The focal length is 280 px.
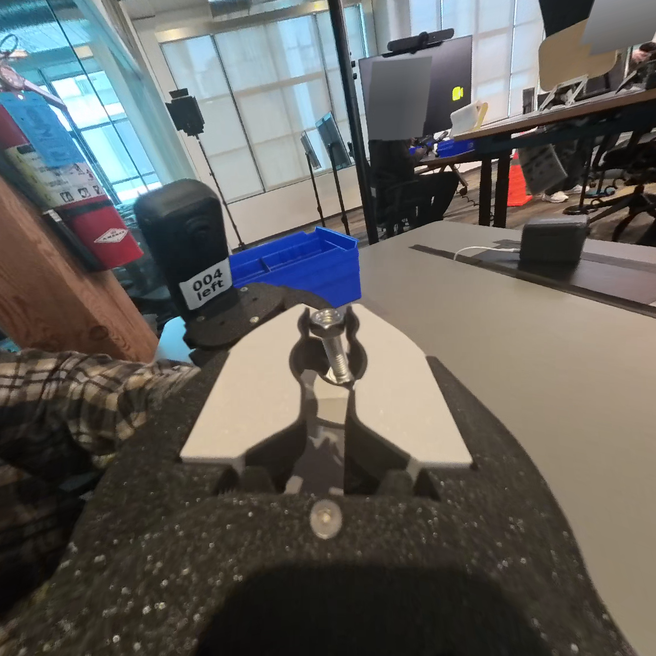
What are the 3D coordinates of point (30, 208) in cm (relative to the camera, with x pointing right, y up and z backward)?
(-56.3, 22.5, -52.0)

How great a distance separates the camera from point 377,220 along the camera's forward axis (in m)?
2.391

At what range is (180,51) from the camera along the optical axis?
3.718m

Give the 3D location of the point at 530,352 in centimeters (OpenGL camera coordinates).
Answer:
(21.3, -2.6, -28.9)

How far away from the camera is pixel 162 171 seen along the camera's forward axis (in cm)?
386.3

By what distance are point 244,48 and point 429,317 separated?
5.477m

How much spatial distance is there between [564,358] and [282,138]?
540.3 centimetres

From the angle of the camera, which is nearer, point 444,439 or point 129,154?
point 444,439

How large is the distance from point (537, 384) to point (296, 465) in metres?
0.234

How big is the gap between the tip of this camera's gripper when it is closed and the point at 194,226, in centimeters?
9.4

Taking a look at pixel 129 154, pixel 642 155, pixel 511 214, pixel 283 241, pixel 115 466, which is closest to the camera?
pixel 115 466

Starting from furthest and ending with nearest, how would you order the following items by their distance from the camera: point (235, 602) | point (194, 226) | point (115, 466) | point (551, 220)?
point (551, 220) → point (194, 226) → point (115, 466) → point (235, 602)

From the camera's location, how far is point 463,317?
37.2 centimetres

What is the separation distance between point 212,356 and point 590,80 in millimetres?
2656

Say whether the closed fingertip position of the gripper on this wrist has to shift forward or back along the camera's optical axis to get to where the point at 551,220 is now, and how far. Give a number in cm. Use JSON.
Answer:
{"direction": "forward", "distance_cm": 27.0}

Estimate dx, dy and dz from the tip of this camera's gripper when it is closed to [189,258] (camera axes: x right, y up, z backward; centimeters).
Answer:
(-8.6, 3.4, -2.8)

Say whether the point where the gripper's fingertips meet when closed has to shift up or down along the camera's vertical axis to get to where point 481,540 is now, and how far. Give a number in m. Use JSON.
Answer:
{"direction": "down", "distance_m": 0.045}

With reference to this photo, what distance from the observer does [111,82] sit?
128.89 inches

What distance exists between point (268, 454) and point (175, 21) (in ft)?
18.287

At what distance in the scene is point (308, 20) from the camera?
157.85 inches

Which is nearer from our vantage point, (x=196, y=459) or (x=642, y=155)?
(x=196, y=459)

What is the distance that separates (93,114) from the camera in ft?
11.727

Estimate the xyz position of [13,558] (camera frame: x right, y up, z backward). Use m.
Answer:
(-0.252, -0.184, -0.220)

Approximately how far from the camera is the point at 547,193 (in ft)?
10.525

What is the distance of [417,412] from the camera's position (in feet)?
0.243

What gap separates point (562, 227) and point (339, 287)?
33.7 centimetres

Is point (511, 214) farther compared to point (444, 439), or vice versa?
point (511, 214)
